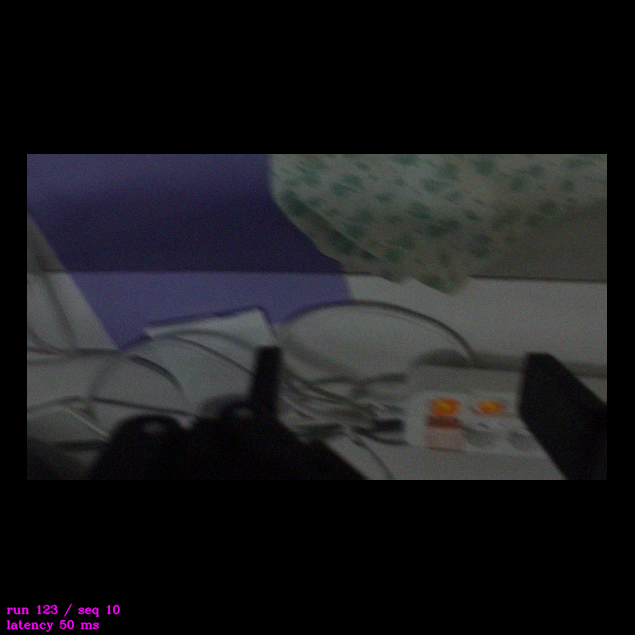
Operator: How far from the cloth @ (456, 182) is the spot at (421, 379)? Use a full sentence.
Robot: In the real scene, the spot at (421, 379) and the cloth @ (456, 182) are separated by 20.0 centimetres, point to point.
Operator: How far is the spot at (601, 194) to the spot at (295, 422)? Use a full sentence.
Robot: A straight line from the spot at (601, 194) to the spot at (295, 422) would be 35.8 centimetres long.
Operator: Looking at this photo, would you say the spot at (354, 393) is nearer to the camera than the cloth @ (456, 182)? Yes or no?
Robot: no
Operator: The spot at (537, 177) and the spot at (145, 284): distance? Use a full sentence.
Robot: In the real scene, the spot at (537, 177) and the spot at (145, 284) are separated by 35.2 centimetres, point to point.
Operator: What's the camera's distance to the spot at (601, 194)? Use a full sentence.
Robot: The camera is separated from the spot at (601, 194) by 39.0 centimetres.
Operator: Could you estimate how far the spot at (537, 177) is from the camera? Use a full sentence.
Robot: Measured from the camera, the spot at (537, 177) is 37.6 centimetres away.
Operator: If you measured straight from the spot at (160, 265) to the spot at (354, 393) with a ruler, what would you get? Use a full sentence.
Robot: A string stretched from the spot at (160, 265) to the spot at (354, 393) would measure 23.4 centimetres.
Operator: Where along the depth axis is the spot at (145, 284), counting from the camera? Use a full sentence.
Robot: The range from the camera to the spot at (145, 284) is 50.8 centimetres.
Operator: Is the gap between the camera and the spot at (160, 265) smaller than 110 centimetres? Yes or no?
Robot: yes
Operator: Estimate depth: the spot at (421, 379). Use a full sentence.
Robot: The spot at (421, 379) lies at roughly 50.1 centimetres from the camera.
